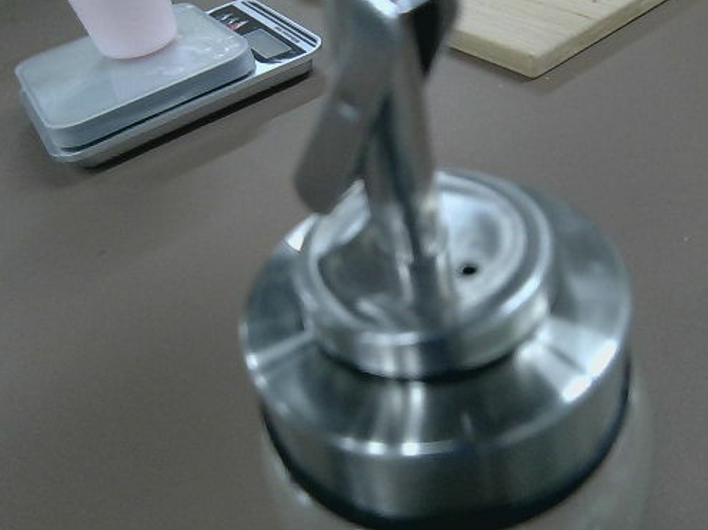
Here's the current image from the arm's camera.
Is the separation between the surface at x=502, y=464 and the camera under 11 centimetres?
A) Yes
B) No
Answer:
A) Yes
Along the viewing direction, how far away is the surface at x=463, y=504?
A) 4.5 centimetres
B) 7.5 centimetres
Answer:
B) 7.5 centimetres
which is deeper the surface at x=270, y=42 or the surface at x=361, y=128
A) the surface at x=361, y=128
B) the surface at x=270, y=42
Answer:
B) the surface at x=270, y=42
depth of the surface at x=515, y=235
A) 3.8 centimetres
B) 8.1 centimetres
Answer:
B) 8.1 centimetres
